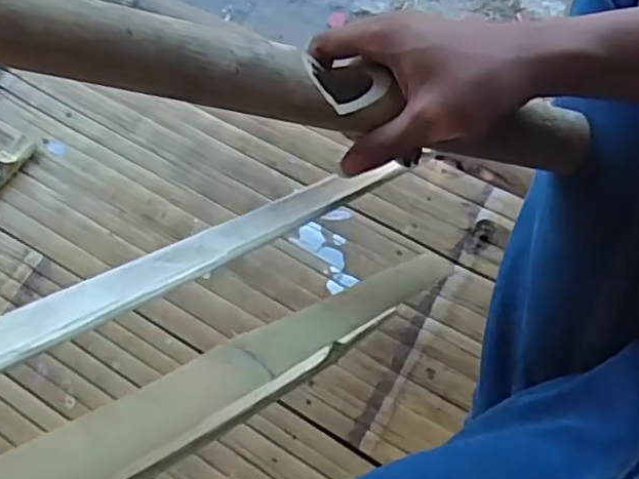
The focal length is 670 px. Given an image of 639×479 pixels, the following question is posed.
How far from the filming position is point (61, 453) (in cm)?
23.8

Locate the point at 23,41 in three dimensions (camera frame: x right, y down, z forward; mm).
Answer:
(-140, -94, 313)

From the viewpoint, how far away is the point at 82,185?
64.8cm

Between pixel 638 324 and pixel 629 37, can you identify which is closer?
pixel 629 37

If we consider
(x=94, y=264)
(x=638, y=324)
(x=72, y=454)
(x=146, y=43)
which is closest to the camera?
(x=72, y=454)

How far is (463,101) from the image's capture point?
0.36 m

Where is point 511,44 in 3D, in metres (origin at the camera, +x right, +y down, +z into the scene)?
(0.103, -0.105, 0.354)

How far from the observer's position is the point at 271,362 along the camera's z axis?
12.58 inches

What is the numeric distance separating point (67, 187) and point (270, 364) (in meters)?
0.41

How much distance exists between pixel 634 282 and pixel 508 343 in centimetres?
9.9

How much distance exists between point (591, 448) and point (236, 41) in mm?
300

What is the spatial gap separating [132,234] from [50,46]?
0.32 m

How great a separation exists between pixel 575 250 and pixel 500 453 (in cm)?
13.9

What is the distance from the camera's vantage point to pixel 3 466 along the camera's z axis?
22.5 centimetres

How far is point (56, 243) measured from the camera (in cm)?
62.7

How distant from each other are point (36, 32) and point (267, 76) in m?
0.11

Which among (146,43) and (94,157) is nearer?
(146,43)

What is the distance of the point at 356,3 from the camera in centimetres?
144.9

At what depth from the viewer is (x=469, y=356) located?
0.55 m

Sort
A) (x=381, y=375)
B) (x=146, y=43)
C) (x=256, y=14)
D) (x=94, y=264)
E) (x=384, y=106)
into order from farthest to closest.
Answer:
(x=256, y=14)
(x=94, y=264)
(x=381, y=375)
(x=384, y=106)
(x=146, y=43)

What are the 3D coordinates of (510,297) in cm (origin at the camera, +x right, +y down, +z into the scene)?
(14.0, 4.2, 49.5)

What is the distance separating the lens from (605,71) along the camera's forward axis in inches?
13.91
